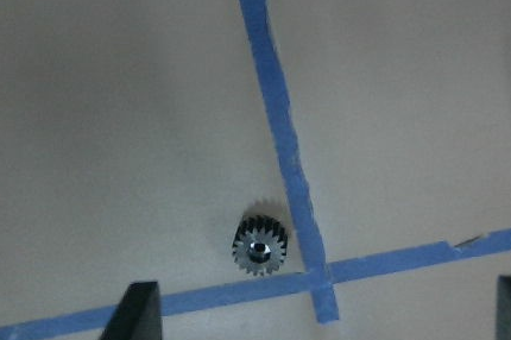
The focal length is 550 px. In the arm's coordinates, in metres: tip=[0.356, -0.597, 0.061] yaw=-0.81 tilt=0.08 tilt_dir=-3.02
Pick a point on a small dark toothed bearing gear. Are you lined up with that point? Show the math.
Small dark toothed bearing gear: at (259, 249)
Spot straight below the gripper: (321, 205)
Gap right in the image ≈ -0.024 m
Gap up in the image ≈ -0.017 m
Image right, in the arm's axes = (cos(yaw), sin(yaw)) = (cos(-0.81), sin(-0.81)) = (0.689, -0.724)
Image up, in the arm's axes = (-sin(yaw), cos(yaw)) = (0.724, 0.689)
Move = gap right × image right + gap up × image up = -0.024 × (0.689, -0.724) + (-0.017) × (0.724, 0.689) = (-0.029, 0.006) m
Target = tip + move = (0.356, -0.597) + (-0.029, 0.006) = (0.327, -0.591) m
Distance to move = √((-0.029)² + 0.006²) = 0.030 m
Lined up (within 0.02 m)? 0.030 ≥ 0.02, so no
